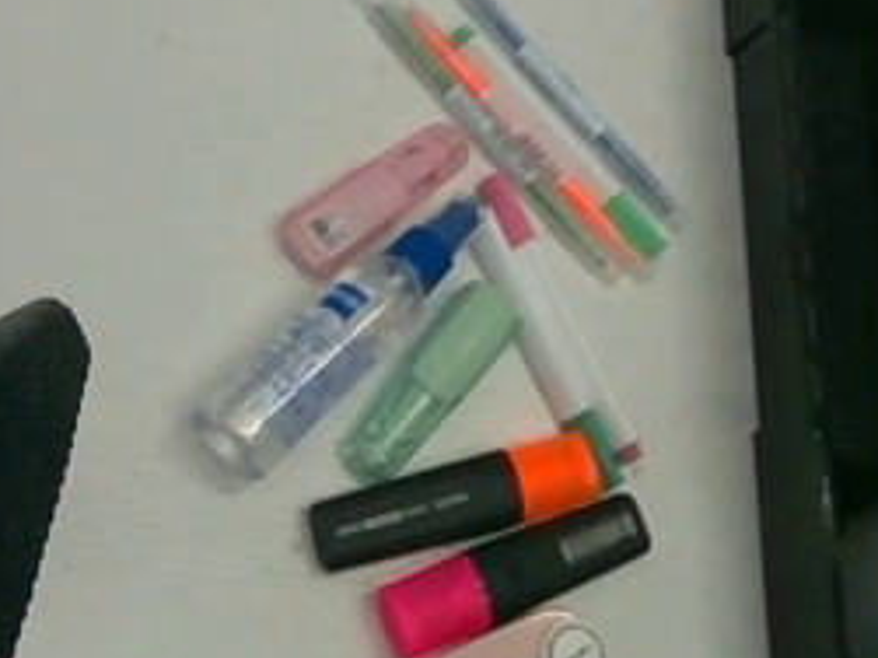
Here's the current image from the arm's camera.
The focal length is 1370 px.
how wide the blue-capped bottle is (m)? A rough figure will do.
0.03
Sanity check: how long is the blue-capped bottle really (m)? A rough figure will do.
0.13
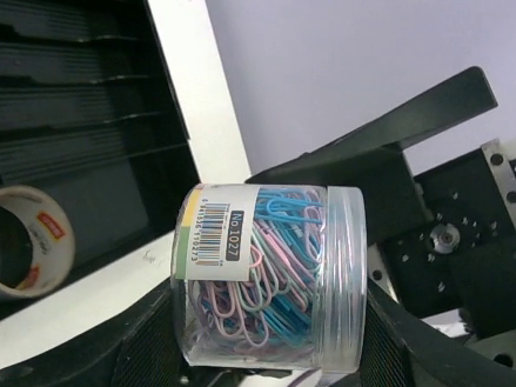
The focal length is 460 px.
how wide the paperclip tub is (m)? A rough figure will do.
0.05
